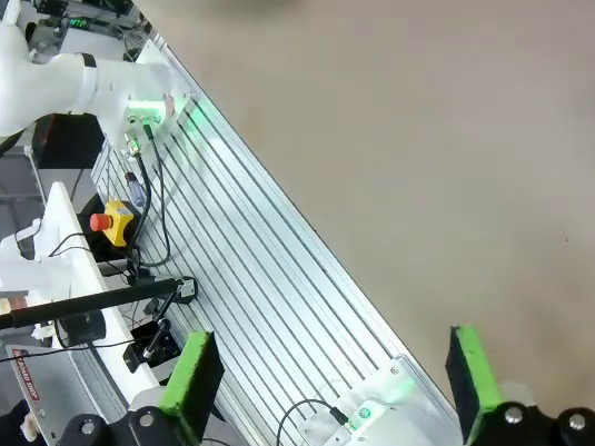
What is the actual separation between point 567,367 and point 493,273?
110 mm

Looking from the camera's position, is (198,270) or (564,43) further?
(198,270)

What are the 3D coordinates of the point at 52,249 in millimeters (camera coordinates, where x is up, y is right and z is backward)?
(-63, -640, -915)

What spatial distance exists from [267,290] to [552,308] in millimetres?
456

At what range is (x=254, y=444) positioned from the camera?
0.697 m

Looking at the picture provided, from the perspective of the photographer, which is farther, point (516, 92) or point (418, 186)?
point (418, 186)

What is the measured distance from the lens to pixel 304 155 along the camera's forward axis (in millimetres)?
420

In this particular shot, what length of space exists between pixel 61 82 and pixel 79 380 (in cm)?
74.2

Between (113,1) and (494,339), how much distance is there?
92.20 inches

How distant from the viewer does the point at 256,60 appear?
17.81 inches

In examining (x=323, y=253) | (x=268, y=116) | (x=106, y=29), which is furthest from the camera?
(x=106, y=29)

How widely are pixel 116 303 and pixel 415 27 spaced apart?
1.679 feet

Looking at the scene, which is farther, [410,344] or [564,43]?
[410,344]

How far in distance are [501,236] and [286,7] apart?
34.1 cm

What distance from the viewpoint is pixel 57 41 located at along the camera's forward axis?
5.688 ft

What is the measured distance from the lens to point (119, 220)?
823mm

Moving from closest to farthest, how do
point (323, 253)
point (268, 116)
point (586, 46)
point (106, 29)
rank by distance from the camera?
point (586, 46) < point (268, 116) < point (323, 253) < point (106, 29)

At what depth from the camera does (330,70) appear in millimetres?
395

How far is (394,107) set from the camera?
0.357 metres

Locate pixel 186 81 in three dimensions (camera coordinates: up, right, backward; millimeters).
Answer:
(281, -223, -747)

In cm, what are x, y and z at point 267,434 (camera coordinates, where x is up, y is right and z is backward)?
(-39.1, -6.0, -67.5)

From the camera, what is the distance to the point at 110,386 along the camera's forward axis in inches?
31.17

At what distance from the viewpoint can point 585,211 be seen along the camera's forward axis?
0.861 feet
